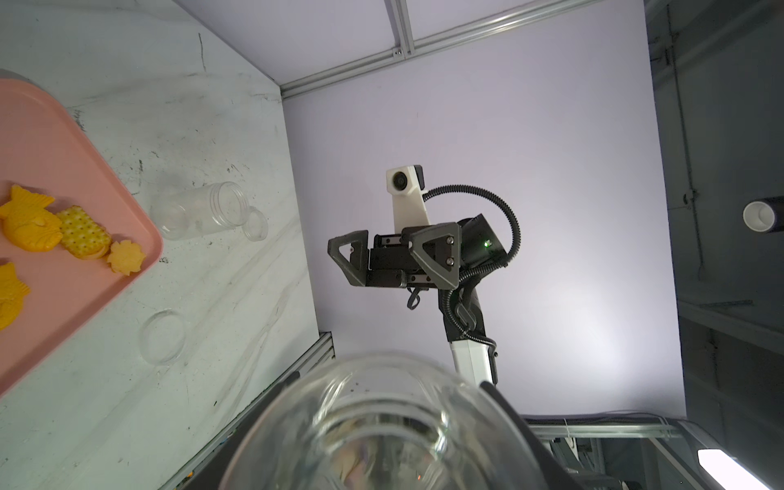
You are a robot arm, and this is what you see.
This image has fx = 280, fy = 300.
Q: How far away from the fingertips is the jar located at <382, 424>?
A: My estimate: 19 mm.
